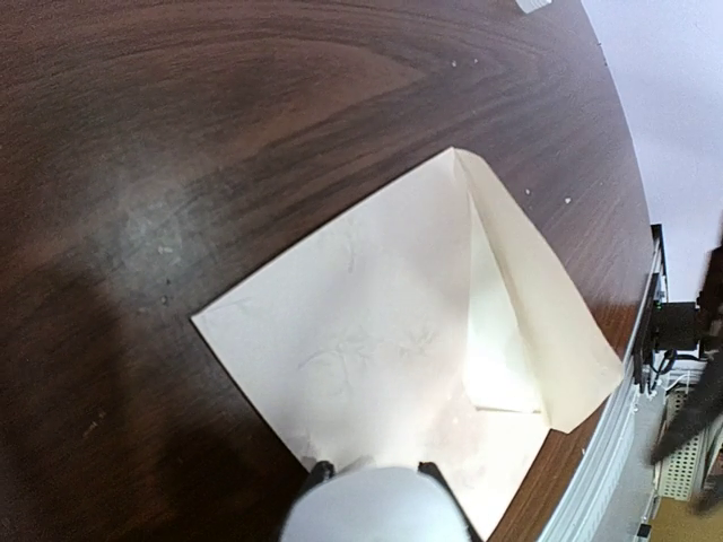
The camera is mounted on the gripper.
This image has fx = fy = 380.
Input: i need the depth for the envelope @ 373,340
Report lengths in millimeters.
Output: 113
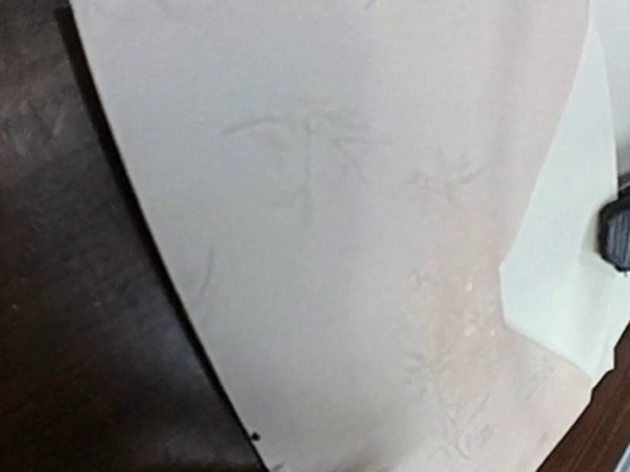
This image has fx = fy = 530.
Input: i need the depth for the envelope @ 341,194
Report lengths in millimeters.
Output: 95
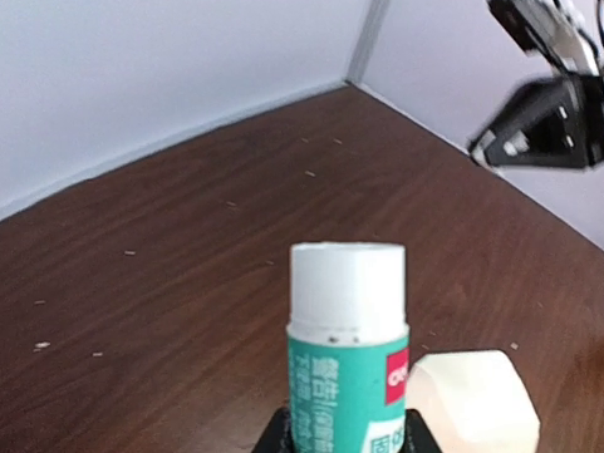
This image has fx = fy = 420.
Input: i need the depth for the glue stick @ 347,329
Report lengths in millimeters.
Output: 67
